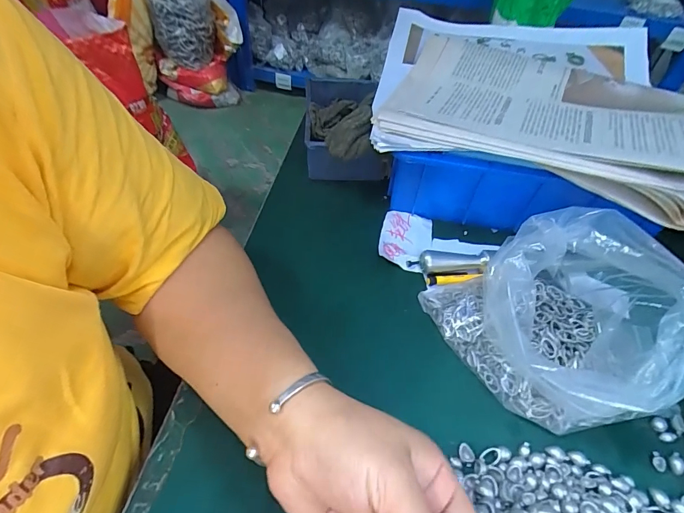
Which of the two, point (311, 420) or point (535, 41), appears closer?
point (311, 420)

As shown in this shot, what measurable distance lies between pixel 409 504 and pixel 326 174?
34.0 centimetres

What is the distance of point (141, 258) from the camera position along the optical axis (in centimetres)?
22.9

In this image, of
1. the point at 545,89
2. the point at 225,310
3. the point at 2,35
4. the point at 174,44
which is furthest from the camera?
the point at 174,44

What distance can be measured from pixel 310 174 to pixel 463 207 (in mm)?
177

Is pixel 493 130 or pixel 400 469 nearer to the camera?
pixel 400 469

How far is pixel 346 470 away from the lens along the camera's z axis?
17.0 centimetres

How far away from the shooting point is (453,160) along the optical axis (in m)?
0.351

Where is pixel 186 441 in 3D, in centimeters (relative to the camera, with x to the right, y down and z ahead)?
(-10.5, 12.5, 26.5)

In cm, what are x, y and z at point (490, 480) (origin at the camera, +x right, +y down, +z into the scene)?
(9.6, 14.4, 24.9)

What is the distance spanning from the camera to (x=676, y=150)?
29.4 centimetres

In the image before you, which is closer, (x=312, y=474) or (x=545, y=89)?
(x=312, y=474)

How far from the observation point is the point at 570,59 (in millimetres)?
426

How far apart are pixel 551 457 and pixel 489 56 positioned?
397mm

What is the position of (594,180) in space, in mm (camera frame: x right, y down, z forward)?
(206, -62, 307)

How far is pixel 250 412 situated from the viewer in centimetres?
21.5

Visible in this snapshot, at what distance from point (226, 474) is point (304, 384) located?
0.332 ft

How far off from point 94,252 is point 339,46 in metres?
2.509

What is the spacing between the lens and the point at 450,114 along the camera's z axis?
1.158ft

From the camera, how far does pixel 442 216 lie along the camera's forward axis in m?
0.414

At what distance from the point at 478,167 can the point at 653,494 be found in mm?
271

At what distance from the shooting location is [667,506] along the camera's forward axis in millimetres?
253

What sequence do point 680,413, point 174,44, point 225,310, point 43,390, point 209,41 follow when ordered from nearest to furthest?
point 43,390 → point 225,310 → point 680,413 → point 174,44 → point 209,41
